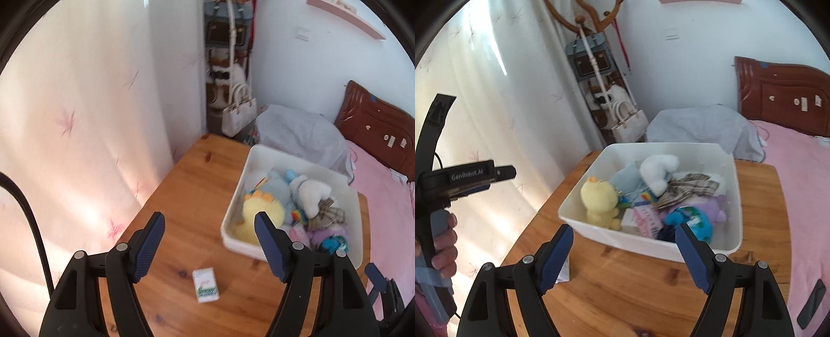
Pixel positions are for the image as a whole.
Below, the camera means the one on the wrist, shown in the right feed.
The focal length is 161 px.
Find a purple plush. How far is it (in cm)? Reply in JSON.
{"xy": [713, 207], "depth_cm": 22.7}
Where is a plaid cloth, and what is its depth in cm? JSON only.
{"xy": [687, 190], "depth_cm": 24.8}
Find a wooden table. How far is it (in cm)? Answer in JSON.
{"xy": [635, 293], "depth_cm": 21.9}
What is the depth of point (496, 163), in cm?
35.7
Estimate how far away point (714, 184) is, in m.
0.253
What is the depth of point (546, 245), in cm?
8.3
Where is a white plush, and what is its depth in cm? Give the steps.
Position in the image: (657, 168)
Opposite edges: (648, 186), (665, 154)
Span in the image = sqrt((665 - 648)^2 + (186 - 154)^2) = 36 px
Physical span: about 6.7 cm
Depth = focal length * physical span / span in the image = 161 * 6.7 / 36 = 30.0 cm
